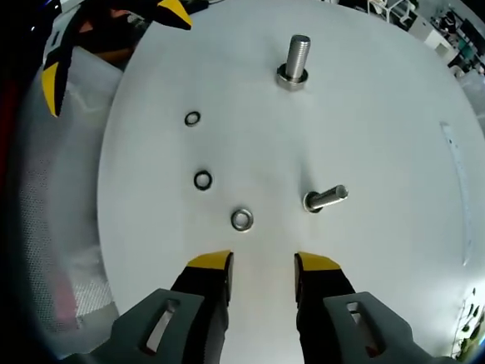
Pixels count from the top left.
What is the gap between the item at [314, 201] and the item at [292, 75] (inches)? 4
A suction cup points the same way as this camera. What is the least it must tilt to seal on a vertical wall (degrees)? 76
